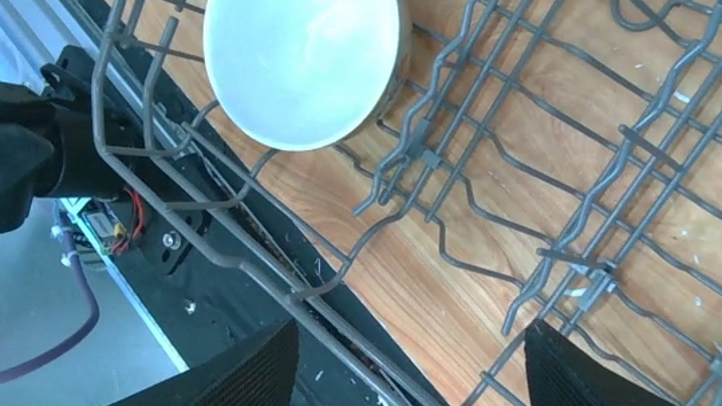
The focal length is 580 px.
[INFO] fingertip plane to the white bowl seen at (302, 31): 236mm
[INFO] the white bowl left-right offset from the gripper axis: 72mm left
